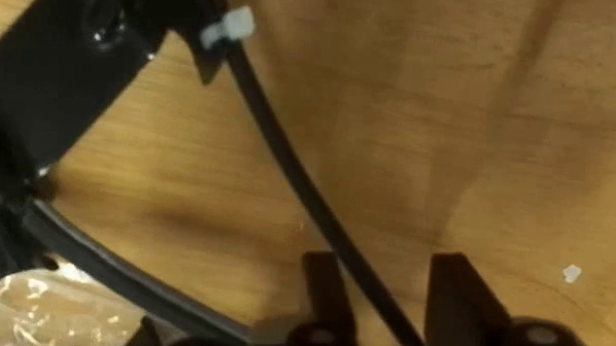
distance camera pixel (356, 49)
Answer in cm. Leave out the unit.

18.7

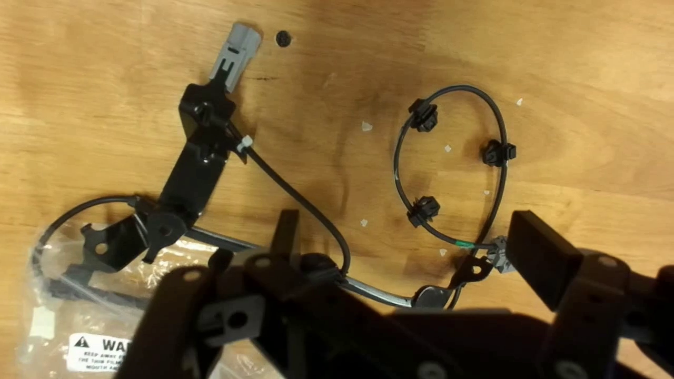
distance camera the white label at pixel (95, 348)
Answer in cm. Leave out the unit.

24.6

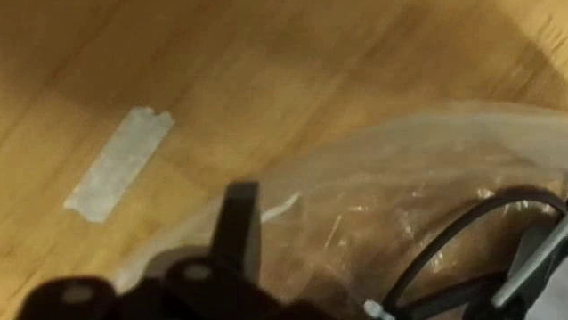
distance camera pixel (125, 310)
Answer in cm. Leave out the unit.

11.2

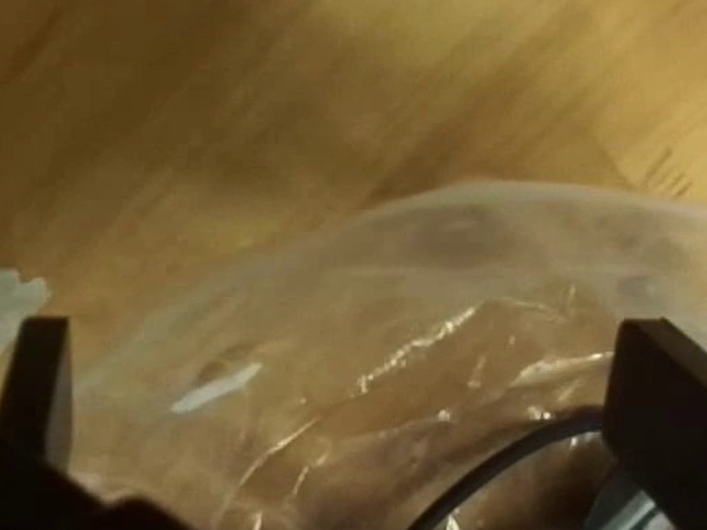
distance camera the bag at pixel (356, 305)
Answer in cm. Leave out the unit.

21.0

